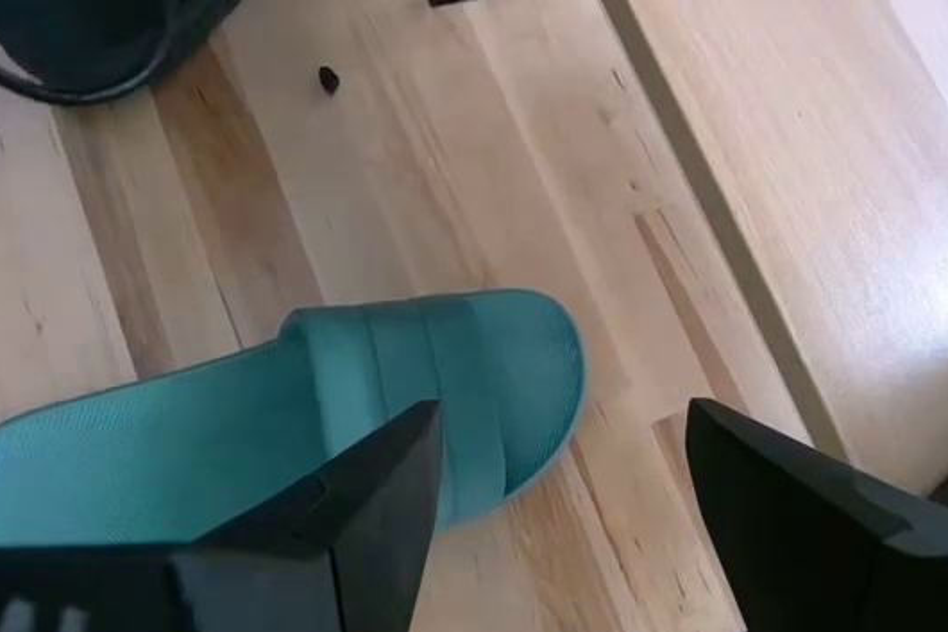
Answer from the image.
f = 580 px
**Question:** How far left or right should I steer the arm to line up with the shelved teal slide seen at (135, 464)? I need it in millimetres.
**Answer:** 165 mm to the left

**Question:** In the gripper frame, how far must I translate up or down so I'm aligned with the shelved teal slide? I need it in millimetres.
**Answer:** 79 mm down

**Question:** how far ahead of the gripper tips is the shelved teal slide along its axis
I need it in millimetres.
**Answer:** about 101 mm

